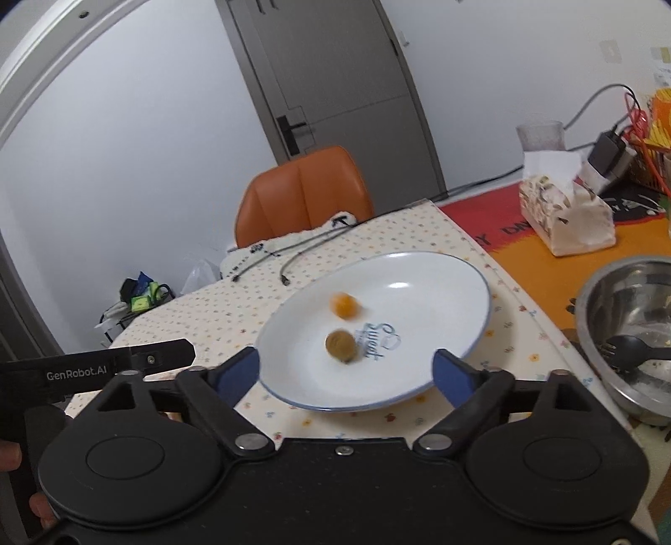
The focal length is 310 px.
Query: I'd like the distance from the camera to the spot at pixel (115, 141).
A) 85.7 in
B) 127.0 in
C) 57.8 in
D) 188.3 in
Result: C
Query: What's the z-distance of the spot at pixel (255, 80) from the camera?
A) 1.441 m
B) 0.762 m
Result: A
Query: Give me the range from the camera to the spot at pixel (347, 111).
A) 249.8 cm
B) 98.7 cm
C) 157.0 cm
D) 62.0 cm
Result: C
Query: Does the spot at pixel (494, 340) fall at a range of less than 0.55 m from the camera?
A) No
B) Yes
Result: B
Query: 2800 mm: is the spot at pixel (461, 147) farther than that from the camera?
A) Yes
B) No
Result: B
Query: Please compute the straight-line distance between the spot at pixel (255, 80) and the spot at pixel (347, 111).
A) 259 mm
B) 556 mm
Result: B
